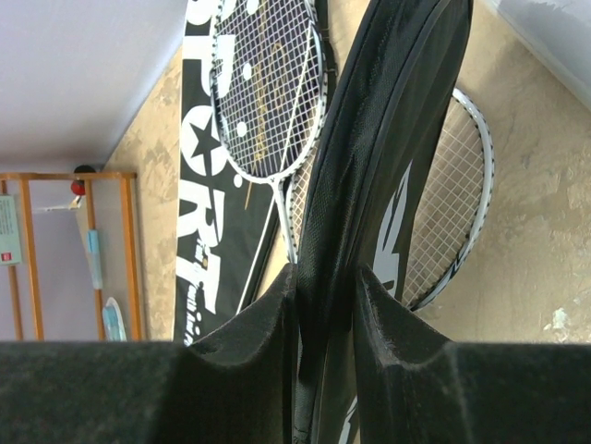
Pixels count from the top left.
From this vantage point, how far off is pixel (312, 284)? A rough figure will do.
5 in

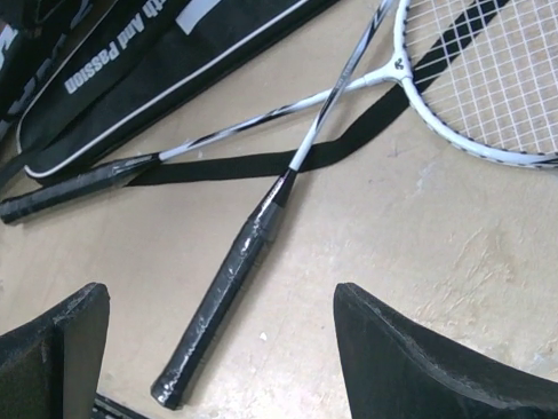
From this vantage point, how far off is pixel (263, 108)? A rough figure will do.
16 in

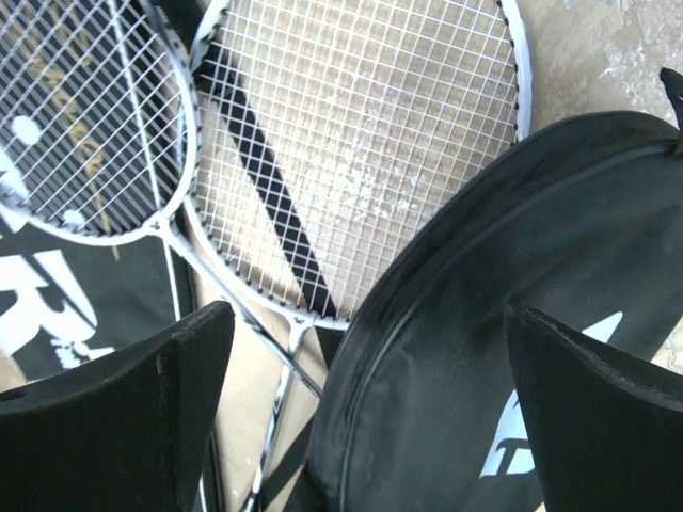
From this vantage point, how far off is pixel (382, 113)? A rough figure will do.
10 in

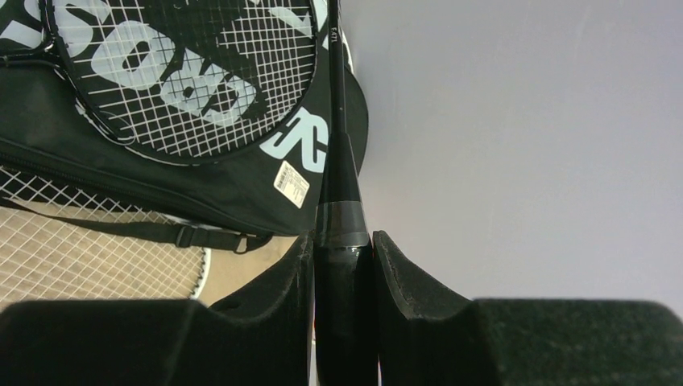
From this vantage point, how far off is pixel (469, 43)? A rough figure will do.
15 in

